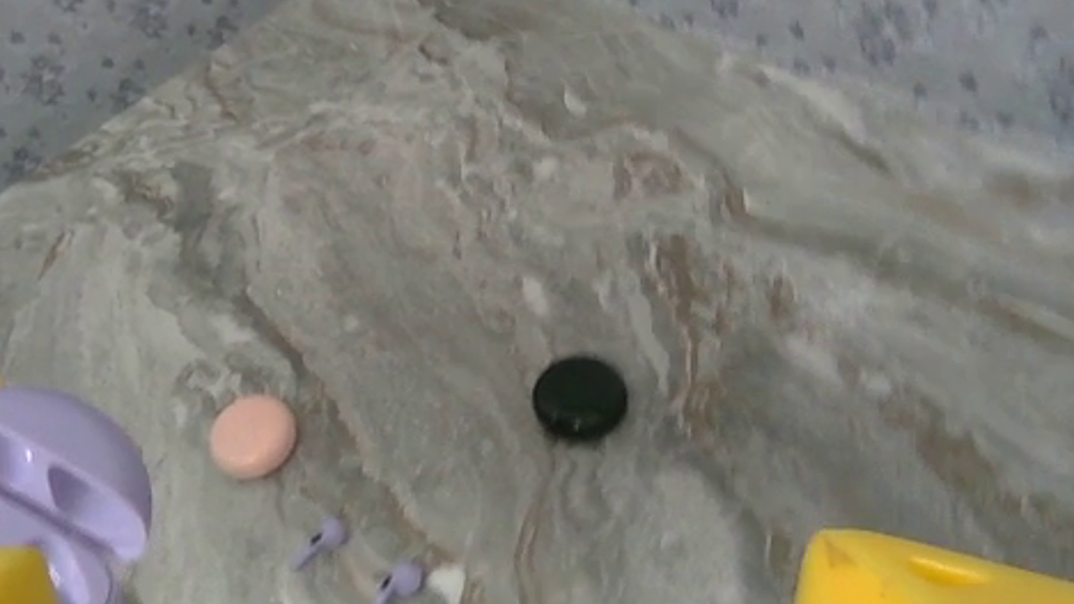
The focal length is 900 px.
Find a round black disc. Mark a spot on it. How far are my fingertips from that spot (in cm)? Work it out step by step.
Where the fingertips would meet: pixel (426, 581), depth ≈ 9.3 cm
Round black disc: pixel (584, 398), depth ≈ 45.9 cm
Forward = object depth - fingertip depth = 45.9 - 9.3 = 36.6 cm
Right of the fingertips ≈ 8.5 cm
Down from the fingertips ≈ 4.5 cm
Total distance = sqrt(forward^2 + right^2 + down^2) = sqrt(36.6^2 + 8.5^2 + 4.5^2) = 37.8 cm
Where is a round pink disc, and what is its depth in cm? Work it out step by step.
Position in the image: (251, 437)
Opposite edges: (209, 436), (297, 436)
Span in the image = 297 - 209 = 88 px
Actual span ≈ 5.0 cm
Depth = focal length * actual span / span in the image = 900 * 5.0 / 88 = 51.1 cm
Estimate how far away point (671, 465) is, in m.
0.443
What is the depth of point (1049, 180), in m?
0.507
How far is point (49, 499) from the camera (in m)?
0.162
